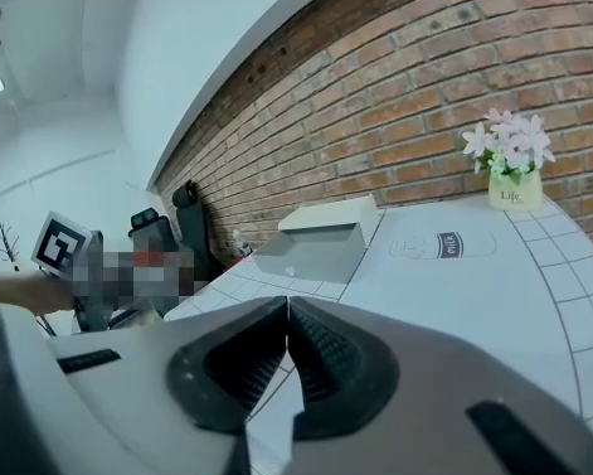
Q: If I'm looking through this camera, how far away is point (441, 77)? Use inches.
A: 12 in
Q: Checking: how far is point (115, 137) from my camera right now? Use inches.
A: 68 in
Q: Range to point (340, 362)? Use inches.
A: 3 in
Q: How far is point (115, 137) away from point (403, 281)? Use inches.
A: 130 in
Q: Next: depth of point (180, 182) minus depth of point (154, 100). Use inches.
A: 23 in
Q: Which is farther away in this picture, point (403, 281) or point (159, 154)?
A: point (159, 154)
Q: Q: distance between point (154, 100) and point (441, 77)? Use inches.
A: 62 in
Q: Determine the distance from point (340, 362) to point (180, 182). Use inches.
A: 72 in
